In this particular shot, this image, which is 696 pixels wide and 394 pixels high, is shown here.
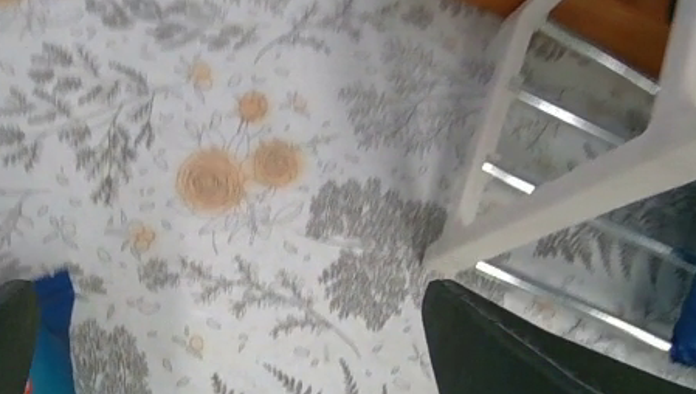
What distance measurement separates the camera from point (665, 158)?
237mm

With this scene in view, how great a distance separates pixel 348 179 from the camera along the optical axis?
1.340 feet

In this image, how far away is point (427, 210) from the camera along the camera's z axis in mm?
419

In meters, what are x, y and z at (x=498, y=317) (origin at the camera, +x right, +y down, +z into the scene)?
(0.025, 0.021, 0.120)

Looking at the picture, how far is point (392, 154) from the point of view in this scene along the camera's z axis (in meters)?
0.423

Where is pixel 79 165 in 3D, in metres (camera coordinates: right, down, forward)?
(-0.152, -0.018, 0.361)

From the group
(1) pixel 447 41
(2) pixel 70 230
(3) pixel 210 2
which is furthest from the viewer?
(1) pixel 447 41

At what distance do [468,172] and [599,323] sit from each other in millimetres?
127

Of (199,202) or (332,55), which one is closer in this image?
(199,202)

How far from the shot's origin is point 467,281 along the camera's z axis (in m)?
0.413

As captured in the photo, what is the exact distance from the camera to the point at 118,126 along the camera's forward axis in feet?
1.229

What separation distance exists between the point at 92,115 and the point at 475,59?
25.3 cm

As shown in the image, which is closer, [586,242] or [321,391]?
[321,391]

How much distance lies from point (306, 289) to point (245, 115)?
110mm

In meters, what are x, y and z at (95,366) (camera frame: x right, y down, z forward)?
(-0.132, 0.089, 0.333)

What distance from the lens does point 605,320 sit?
429mm

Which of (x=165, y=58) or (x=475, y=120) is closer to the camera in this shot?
(x=165, y=58)

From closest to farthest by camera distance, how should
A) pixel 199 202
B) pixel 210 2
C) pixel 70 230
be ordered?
pixel 70 230
pixel 199 202
pixel 210 2

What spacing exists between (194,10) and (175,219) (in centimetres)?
13.7

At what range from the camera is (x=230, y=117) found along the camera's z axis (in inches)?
15.64

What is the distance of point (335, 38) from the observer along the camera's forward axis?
0.436 meters

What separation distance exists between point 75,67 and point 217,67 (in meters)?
0.086

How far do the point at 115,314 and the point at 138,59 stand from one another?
0.504 ft
